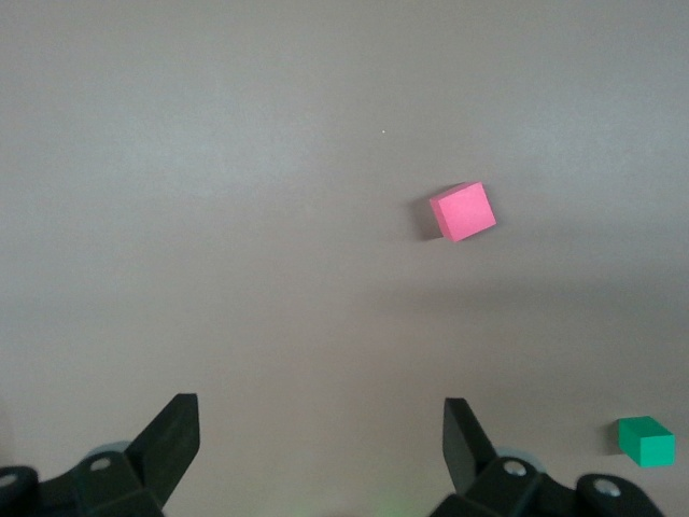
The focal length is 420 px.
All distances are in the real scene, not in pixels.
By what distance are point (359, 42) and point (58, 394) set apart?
69.3 centimetres

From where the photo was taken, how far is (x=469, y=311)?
620mm

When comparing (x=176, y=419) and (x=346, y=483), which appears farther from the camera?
(x=346, y=483)

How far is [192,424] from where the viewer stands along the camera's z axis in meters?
0.15

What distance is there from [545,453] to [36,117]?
907 mm

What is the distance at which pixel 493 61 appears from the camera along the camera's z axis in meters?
0.56

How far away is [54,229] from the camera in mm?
603

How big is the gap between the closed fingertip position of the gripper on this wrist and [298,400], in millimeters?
510

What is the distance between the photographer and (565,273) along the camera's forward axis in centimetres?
60.9

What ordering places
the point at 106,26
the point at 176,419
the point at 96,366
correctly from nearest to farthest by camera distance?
the point at 176,419 → the point at 106,26 → the point at 96,366

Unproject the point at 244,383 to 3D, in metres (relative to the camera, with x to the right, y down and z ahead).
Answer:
(-0.159, 0.187, 0.643)

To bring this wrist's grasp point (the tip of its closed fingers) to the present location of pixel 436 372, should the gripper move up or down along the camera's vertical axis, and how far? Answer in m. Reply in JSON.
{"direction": "down", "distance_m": 0.104}

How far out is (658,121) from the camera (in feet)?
1.87

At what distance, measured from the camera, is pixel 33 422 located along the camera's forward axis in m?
0.66

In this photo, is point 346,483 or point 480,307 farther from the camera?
point 346,483

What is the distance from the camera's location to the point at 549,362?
634 millimetres

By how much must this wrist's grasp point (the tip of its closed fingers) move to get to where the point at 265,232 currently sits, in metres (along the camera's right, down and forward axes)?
(-0.108, -0.107, 0.436)

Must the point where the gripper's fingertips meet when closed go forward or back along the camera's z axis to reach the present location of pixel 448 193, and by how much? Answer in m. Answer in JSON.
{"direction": "forward", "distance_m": 0.382}

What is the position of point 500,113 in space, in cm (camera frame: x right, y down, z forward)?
(20.9, -20.5, 56.9)

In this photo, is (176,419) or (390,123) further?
(390,123)

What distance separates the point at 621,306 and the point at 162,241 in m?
0.69

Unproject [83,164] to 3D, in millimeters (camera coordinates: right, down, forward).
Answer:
(-374, -140, 585)

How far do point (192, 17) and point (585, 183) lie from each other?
0.58 m

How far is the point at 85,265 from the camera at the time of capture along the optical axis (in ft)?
2.01

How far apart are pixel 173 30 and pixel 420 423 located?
0.67 metres

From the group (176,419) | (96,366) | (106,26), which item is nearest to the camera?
(176,419)

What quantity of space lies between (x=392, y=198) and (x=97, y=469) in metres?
0.52
